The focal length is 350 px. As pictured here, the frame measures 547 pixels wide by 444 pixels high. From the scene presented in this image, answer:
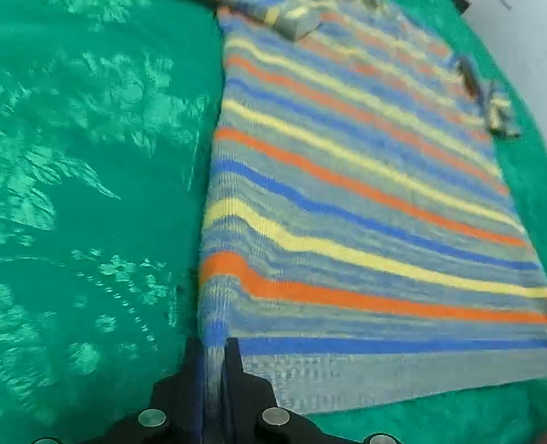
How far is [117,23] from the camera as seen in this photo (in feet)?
0.672

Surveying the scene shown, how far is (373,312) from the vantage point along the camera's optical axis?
191mm

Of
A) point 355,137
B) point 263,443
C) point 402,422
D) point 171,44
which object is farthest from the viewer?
point 355,137

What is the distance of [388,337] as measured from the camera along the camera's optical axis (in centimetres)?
18.8

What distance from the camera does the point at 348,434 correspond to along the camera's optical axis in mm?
155

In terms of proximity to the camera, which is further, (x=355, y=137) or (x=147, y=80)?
(x=355, y=137)

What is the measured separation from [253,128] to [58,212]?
0.121 m

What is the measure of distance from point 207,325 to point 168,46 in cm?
19.0

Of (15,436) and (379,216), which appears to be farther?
(379,216)

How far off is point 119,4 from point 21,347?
9.92 inches

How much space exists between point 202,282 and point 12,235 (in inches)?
3.47

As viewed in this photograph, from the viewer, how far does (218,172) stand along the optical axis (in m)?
0.175

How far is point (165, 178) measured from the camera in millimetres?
168

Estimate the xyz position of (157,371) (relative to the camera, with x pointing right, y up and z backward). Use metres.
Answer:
(-0.046, -0.061, -0.127)

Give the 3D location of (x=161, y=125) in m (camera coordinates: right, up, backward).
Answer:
(-0.060, 0.055, -0.180)

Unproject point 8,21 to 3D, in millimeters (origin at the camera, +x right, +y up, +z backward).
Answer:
(-180, 159, -167)

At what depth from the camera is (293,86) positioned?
24.6 centimetres

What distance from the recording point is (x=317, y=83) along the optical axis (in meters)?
0.262

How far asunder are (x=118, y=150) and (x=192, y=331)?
0.320ft

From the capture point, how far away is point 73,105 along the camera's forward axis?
16.2 centimetres

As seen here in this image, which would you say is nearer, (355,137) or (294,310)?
(294,310)

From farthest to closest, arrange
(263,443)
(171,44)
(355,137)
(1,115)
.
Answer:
(355,137)
(171,44)
(1,115)
(263,443)

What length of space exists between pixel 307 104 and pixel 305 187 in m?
0.076
